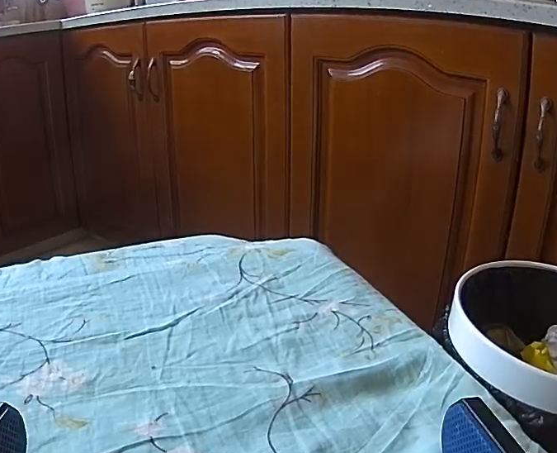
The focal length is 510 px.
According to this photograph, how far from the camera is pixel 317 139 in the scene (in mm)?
967

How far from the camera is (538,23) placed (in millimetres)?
619

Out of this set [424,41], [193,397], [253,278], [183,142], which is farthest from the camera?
[183,142]

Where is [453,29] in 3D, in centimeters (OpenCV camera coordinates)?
(27.9, -30.9, 72.8)

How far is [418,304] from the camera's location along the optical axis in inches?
36.47

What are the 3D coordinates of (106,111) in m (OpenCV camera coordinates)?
(-0.489, -0.338, 1.390)

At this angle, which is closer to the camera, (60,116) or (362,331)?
(362,331)

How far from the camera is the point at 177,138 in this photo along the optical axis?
1227mm

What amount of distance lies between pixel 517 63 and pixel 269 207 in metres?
0.608

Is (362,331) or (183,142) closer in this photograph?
(362,331)

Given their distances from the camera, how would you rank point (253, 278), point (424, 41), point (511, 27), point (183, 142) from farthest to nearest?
point (183, 142) → point (424, 41) → point (511, 27) → point (253, 278)

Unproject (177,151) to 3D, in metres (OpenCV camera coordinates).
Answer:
(-0.248, -0.187, 1.241)

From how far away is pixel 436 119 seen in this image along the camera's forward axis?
800 mm

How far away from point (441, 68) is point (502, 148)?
158 millimetres

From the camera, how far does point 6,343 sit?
1.231 feet

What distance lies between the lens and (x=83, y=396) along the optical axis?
1.073 ft

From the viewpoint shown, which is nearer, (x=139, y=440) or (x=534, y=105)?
(x=139, y=440)

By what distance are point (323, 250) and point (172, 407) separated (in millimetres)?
272

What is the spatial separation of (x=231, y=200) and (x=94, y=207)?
647 millimetres

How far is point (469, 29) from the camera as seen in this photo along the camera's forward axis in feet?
2.333

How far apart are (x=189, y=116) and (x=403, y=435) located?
3.298 ft

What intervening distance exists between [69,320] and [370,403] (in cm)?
26.5

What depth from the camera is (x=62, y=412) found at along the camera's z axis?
0.309 metres
